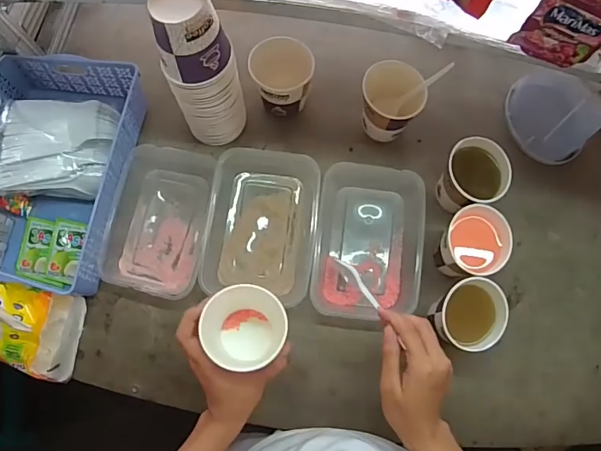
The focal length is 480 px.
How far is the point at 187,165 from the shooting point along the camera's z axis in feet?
1.956

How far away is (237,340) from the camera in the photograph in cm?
47.8

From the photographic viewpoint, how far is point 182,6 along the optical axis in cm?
36.7

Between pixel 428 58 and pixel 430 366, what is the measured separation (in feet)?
1.494

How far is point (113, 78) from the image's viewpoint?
0.555m

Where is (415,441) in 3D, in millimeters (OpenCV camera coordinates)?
(113, 205, 415)

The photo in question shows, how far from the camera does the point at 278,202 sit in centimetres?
58.3

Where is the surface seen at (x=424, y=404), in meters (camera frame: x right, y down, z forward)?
(0.117, 0.165, 0.413)

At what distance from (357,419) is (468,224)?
29.4cm

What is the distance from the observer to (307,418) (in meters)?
0.515

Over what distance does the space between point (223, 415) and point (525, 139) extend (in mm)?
520

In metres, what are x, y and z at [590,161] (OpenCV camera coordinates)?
(0.448, -0.086, 0.632)

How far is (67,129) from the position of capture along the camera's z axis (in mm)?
544

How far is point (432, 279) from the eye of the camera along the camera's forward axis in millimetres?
578

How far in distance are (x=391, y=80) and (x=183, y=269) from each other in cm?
33.4

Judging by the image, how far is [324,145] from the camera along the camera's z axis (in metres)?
0.613
